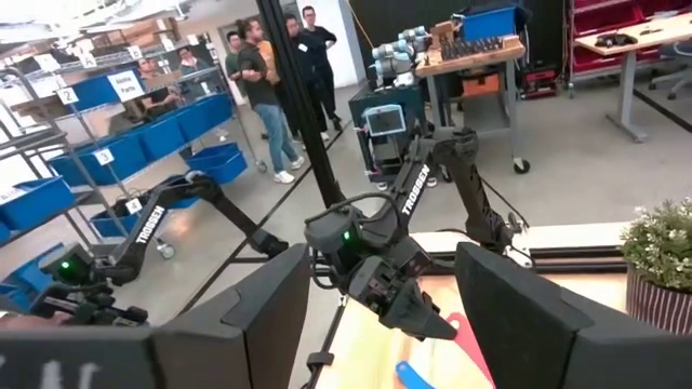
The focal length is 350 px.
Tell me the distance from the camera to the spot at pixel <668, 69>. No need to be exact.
around 12 ft
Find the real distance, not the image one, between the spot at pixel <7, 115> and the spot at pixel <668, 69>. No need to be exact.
around 20 ft
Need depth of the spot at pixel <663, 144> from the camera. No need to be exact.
around 9 ft
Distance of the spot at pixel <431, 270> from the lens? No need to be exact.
around 3 ft
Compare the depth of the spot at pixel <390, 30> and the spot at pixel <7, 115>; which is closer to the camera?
the spot at pixel <7, 115>
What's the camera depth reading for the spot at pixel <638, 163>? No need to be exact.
around 8 ft
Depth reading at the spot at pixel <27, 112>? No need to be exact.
around 9 ft
